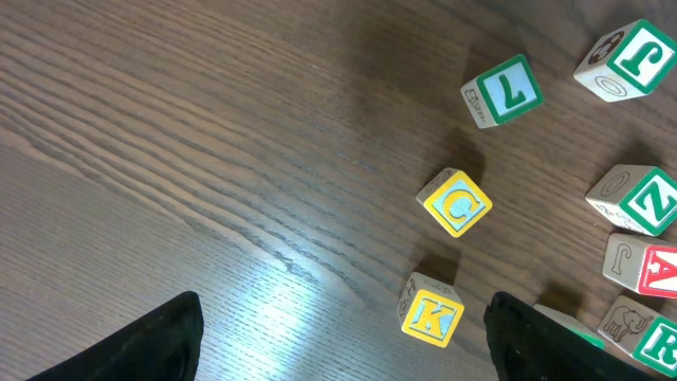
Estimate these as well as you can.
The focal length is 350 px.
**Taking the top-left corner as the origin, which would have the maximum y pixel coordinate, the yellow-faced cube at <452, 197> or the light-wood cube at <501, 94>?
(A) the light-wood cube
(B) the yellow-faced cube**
B

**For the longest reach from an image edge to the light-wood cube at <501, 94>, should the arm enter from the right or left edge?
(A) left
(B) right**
A

